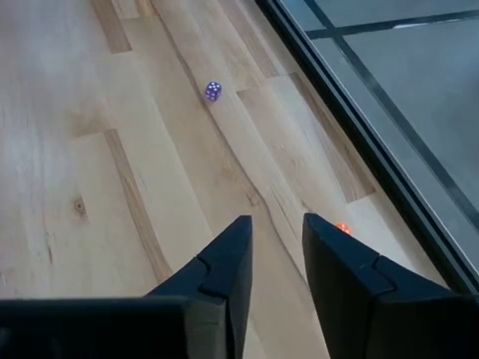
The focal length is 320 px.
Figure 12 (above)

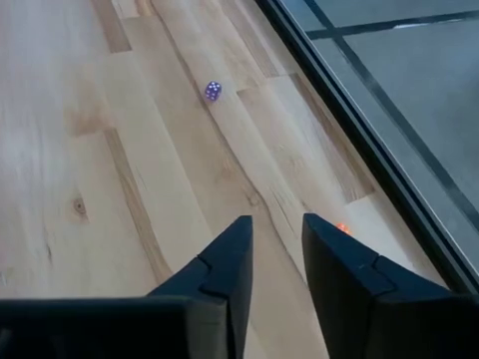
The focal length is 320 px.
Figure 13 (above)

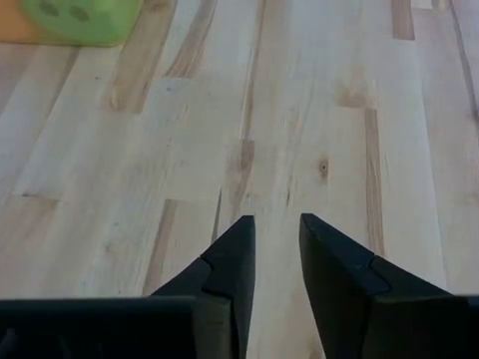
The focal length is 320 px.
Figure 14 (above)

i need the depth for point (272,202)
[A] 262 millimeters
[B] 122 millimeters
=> A
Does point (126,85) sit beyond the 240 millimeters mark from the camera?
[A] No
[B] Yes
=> B
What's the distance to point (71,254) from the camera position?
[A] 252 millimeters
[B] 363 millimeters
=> A
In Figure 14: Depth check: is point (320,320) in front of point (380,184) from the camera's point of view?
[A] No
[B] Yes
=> B
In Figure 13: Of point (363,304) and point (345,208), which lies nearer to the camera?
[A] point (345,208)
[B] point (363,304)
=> B
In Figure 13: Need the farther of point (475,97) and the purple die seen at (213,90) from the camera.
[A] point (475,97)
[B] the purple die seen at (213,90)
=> A
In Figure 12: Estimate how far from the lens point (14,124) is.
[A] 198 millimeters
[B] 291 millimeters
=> B
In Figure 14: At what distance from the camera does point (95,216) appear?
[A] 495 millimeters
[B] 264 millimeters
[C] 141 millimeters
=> B
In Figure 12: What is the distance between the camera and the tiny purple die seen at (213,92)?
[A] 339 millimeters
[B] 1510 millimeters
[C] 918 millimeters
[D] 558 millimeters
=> A
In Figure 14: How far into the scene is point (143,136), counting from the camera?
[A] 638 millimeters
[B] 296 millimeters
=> B
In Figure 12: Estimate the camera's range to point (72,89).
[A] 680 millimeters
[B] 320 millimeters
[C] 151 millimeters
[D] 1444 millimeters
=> B
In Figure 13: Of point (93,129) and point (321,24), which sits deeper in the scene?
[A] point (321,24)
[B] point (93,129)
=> A
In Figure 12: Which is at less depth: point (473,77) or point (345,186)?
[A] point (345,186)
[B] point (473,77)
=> A
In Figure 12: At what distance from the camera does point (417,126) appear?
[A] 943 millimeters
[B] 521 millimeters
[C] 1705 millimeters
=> C
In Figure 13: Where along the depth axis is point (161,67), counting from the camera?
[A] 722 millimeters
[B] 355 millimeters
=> B
